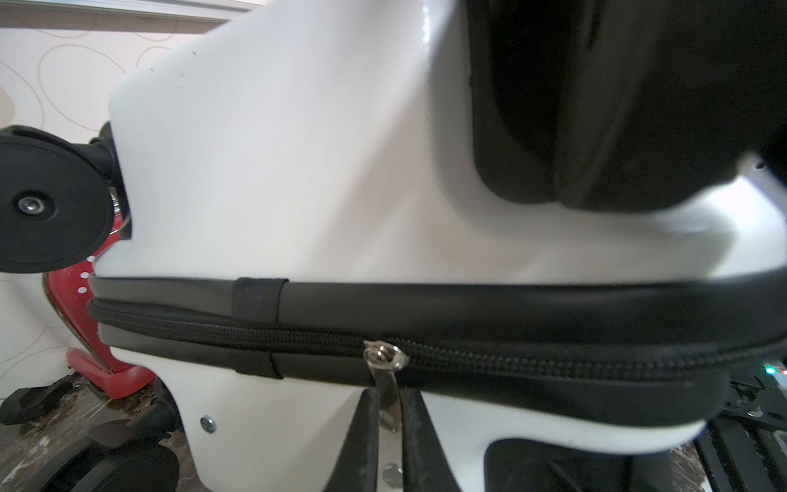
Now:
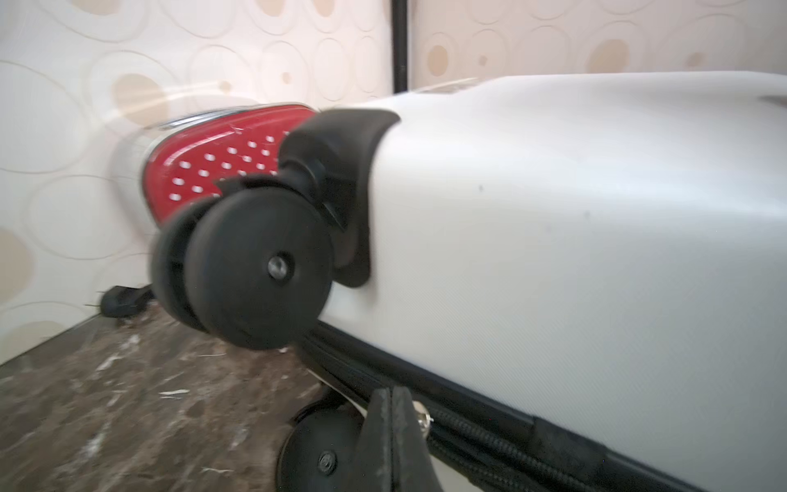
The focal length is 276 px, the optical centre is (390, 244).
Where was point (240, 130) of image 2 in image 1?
hidden
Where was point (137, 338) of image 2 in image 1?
[46, 440]
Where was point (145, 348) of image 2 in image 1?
[57, 447]
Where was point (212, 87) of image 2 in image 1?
hidden
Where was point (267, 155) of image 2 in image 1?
hidden
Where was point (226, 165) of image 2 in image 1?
hidden
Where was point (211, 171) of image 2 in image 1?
hidden
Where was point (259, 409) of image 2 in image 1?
[183, 476]
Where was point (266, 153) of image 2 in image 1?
hidden
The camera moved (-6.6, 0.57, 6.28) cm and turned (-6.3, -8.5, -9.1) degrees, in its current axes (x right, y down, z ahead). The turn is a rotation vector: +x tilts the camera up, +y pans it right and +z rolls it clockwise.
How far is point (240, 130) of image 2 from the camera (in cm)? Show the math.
Match in image 1: hidden, so can't triangulate
Depth ≈ 31.2 cm
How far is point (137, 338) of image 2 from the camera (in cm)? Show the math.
Match in image 1: (46, 440)
Lens distortion: small, but non-square pixels can throw off triangulation
Depth ≈ 32.3 cm
